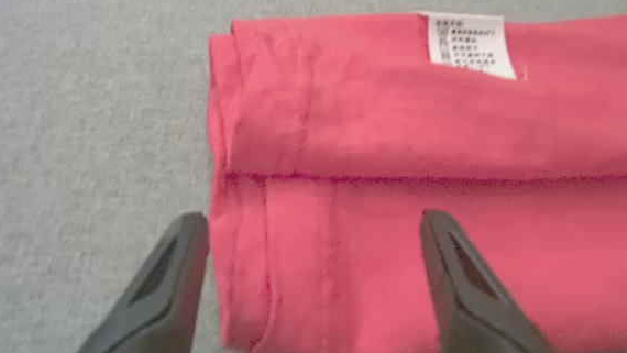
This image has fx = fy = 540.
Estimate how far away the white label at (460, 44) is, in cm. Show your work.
Physical span ≈ 2.6 cm
Endpoints: (428, 43), (506, 47)
Span in pixels = √((506 - 428)² + (47 - 43)²) = 78 px
Depth = focal length · physical span / span in pixels = 540 · 2.6 / 78 = 18.0 cm
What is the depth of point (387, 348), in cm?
11.0
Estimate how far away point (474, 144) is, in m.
0.140
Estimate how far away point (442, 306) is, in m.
0.090
